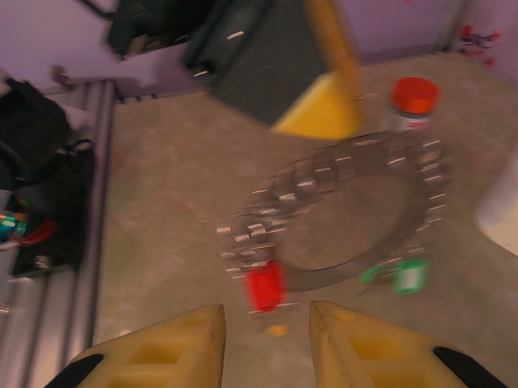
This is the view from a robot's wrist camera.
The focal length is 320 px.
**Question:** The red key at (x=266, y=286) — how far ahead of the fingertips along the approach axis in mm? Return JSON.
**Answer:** {"value_mm": 74}

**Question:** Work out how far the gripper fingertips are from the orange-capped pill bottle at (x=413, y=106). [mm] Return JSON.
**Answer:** {"value_mm": 343}

